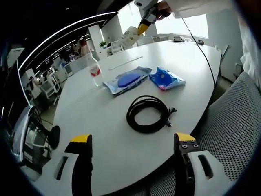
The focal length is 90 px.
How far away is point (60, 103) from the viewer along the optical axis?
1.324 ft

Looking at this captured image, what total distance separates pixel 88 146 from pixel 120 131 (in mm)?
136

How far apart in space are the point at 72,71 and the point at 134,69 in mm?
975

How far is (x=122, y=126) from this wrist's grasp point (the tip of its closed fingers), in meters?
0.097

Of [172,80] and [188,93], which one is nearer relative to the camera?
[188,93]

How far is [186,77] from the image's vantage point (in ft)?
1.036

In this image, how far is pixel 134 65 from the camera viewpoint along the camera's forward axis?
1.758 ft

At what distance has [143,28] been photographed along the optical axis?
9.02 inches

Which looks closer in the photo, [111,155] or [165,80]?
[111,155]

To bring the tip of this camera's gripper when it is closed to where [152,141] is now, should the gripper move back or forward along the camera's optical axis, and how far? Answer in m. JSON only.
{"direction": "forward", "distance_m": 0.043}

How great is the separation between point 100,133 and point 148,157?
0.456ft

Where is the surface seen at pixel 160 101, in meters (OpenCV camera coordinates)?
(0.077, 0.012, 0.236)

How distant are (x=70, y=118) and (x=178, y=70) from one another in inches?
21.43

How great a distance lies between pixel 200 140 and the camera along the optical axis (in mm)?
132

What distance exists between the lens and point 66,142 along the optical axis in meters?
0.195

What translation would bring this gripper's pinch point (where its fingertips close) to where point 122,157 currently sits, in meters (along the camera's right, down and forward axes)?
(-0.019, 0.078, 0.029)

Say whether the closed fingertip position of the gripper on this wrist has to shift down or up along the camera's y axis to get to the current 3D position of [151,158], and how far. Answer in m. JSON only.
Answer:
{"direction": "down", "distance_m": 0.073}

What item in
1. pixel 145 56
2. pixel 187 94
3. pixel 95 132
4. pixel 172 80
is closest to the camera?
pixel 95 132

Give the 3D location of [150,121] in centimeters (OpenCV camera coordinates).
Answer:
(4.4, 6.0, 20.9)

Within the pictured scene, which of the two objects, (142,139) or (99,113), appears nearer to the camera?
(142,139)

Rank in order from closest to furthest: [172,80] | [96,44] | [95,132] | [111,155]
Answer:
[111,155]
[95,132]
[172,80]
[96,44]

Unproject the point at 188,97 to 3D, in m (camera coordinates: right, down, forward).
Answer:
(0.178, 0.001, 0.233)

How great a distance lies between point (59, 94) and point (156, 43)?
3242 mm

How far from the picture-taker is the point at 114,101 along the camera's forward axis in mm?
299

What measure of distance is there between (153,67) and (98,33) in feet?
19.521

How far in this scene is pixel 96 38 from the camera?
428.5 cm

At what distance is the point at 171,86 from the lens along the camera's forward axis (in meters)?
0.274
